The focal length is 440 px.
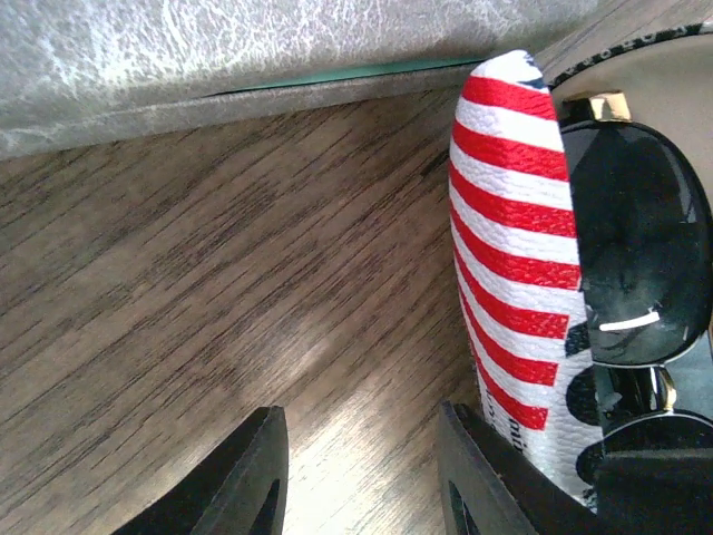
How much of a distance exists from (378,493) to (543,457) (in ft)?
0.21

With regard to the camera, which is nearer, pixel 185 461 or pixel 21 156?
pixel 21 156

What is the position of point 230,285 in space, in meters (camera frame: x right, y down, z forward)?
(-0.031, 0.003, 0.102)

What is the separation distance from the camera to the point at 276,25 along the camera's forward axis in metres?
0.07

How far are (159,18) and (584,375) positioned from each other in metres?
0.08

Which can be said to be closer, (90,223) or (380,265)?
(90,223)

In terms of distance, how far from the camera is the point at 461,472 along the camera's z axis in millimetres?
76

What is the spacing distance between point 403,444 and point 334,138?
3.29 inches

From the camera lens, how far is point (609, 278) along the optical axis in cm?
9.7

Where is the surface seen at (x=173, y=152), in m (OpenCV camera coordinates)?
(-0.041, -0.026, 0.095)

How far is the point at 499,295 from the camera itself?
0.226ft

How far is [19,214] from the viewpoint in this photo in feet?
0.28

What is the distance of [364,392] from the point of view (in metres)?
0.12

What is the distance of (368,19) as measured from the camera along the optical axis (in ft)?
0.24

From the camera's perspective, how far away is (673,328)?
0.324ft

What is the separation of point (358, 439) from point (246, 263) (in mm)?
55

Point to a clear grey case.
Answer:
(224, 57)

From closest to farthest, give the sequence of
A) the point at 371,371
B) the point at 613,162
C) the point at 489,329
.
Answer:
the point at 489,329 < the point at 613,162 < the point at 371,371
